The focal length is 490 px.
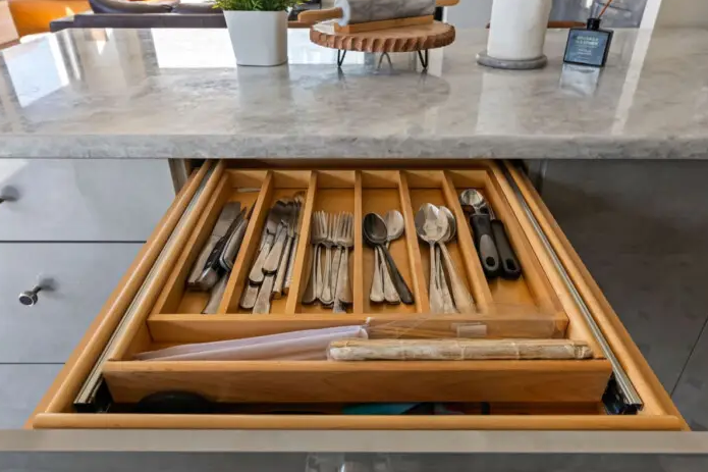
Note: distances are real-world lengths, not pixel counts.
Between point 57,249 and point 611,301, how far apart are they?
1.06 metres

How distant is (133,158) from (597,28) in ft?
3.49

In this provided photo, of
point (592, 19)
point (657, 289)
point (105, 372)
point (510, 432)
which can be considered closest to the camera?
point (510, 432)

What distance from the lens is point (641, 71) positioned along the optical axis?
1.12 meters

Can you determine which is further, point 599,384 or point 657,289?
point 657,289

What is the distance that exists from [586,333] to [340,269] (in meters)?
0.32

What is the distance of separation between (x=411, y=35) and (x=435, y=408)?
0.78 meters

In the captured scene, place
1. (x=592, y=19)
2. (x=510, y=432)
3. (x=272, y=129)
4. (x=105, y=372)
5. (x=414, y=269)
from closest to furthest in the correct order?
(x=510, y=432) < (x=105, y=372) < (x=414, y=269) < (x=272, y=129) < (x=592, y=19)

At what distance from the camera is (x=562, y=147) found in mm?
776

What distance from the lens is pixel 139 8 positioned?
4152 millimetres

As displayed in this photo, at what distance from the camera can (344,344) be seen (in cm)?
50

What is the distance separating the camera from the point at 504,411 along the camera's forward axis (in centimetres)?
53

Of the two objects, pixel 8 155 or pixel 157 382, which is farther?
pixel 8 155

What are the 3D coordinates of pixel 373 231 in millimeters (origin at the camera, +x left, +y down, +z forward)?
(-30, -6, 767)

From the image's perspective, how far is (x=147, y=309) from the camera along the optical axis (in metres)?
0.57

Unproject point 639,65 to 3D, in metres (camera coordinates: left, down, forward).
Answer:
(-0.68, -0.40, 1.17)

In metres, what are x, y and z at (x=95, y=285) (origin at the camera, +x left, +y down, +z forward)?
(0.50, 0.10, 0.95)

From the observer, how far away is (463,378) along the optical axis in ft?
1.60

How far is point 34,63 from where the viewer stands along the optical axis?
3.76 feet

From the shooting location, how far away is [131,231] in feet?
2.93

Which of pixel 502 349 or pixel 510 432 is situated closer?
pixel 510 432

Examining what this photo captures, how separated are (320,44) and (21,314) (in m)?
0.81

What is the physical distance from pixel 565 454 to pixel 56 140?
804 millimetres
